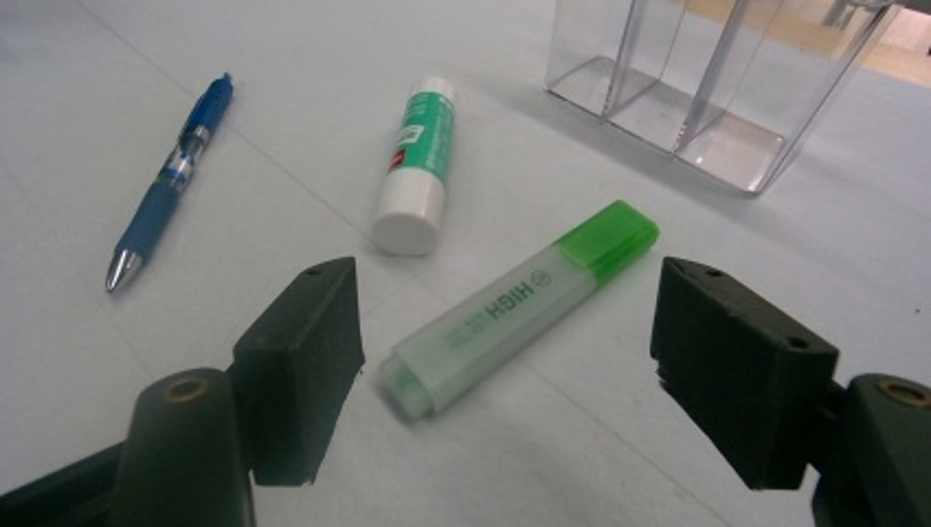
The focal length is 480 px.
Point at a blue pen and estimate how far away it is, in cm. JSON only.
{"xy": [170, 176], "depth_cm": 21.1}
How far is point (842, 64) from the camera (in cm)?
16.6
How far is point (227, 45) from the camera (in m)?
0.307
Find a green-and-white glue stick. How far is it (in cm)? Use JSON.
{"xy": [418, 165], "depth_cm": 19.2}
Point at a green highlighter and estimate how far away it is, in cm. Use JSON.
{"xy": [521, 304], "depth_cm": 16.4}
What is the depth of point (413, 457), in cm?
14.7
